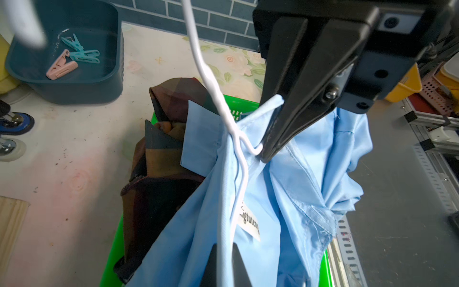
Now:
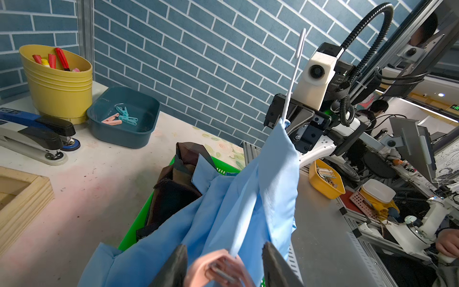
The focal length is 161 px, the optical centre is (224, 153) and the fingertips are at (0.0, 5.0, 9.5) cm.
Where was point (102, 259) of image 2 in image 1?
out of view
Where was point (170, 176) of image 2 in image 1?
[143, 167]
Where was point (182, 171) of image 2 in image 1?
[162, 147]
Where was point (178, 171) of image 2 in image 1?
[157, 151]
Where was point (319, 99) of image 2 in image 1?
out of view
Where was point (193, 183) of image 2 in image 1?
[184, 166]
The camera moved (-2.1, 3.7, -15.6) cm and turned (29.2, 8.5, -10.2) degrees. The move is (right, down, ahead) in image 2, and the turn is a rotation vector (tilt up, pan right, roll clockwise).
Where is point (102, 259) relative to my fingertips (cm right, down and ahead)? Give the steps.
In image 1: out of view, so can't triangulate
Depth ~ 18.1 cm
Right of the camera ~ -13.7 cm
Down from the camera ~ 11.1 cm
Offset = (right, down, depth) - fingertips = (-13.7, 11.1, 18.1) - (0.0, 5.0, 9.5) = (-13.7, 6.1, 8.6) cm
Is that point where the fingertips would close? no
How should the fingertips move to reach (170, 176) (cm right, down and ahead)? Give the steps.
In image 1: (143, 167)
Lens distortion: small
With the camera's turn undone = (143, 167) rotated by (-29.2, -8.5, 10.2) degrees = (81, 245)
Shift in x = 81 - 170 = -89 px
Pixels from centre = 81 - 224 = -143 px
Depth = (focal length * move right - pixels from centre * move ahead) / shift = (161 * (-2.1) - (-143) * (-15.6)) / (-89) = (-338.1 - 2230.8) / (-89) = -2568.9 / (-89) = 28.9 cm
Right of the camera ~ -9.7 cm
Down from the camera ~ 3.8 cm
Offset = (right, down, depth) - fingertips = (-9.7, 3.8, 28.9) - (0.0, 5.0, 9.5) = (-9.7, -1.2, 19.4) cm
Is that point where the fingertips would close? no
